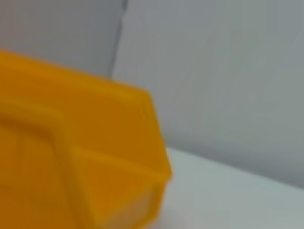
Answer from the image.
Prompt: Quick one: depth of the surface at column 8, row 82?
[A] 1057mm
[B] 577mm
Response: B

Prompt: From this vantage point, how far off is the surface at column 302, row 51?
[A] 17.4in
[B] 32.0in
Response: B

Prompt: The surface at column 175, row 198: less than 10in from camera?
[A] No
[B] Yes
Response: A

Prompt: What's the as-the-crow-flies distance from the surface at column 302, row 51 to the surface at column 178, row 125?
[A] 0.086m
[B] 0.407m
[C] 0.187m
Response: C

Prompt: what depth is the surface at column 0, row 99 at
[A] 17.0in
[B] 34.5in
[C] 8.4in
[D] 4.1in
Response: A

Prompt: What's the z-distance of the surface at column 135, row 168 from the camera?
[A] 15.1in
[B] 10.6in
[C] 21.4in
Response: C

